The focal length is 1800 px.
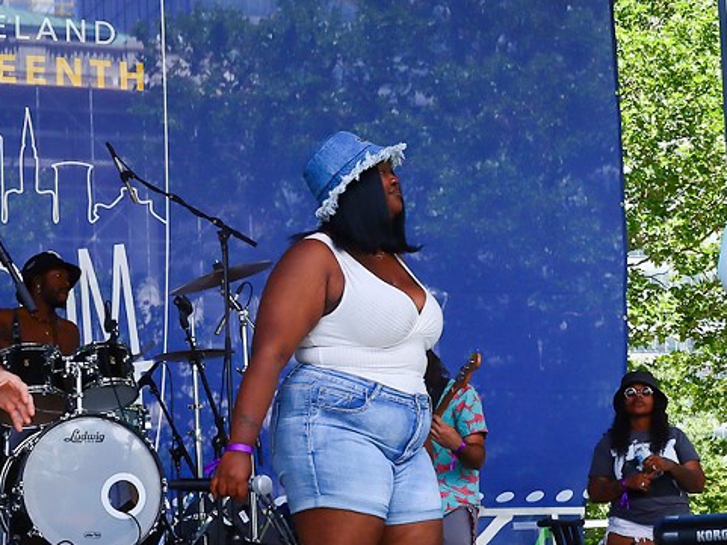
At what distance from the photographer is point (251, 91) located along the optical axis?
950 cm

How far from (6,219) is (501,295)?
2701mm

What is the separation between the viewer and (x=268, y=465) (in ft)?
29.7

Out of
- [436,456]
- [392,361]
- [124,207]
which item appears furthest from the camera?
[124,207]

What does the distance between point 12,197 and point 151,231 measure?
746mm

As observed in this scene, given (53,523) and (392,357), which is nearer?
(392,357)

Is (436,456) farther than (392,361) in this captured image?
Yes

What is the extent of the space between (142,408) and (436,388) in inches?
72.1

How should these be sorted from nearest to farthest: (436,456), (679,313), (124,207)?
(436,456) < (124,207) < (679,313)

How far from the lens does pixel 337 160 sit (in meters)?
4.20

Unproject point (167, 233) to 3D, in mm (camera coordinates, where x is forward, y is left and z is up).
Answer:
(9255, 1017, 204)

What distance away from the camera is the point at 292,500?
4.01 meters

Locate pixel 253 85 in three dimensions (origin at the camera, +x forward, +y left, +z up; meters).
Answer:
(9.51, 0.59, 0.99)

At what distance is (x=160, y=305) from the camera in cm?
916

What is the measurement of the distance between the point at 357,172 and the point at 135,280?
5.11 m

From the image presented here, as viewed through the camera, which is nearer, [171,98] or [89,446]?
[89,446]

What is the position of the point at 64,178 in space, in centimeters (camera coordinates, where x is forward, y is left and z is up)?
(908, 153, 48)

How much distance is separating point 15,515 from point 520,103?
4167 millimetres

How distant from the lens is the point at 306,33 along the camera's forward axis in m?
9.65

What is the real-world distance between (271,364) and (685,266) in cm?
1804

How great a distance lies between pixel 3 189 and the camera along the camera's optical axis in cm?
893

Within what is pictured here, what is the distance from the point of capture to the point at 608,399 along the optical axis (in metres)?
9.88

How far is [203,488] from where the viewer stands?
7324 mm
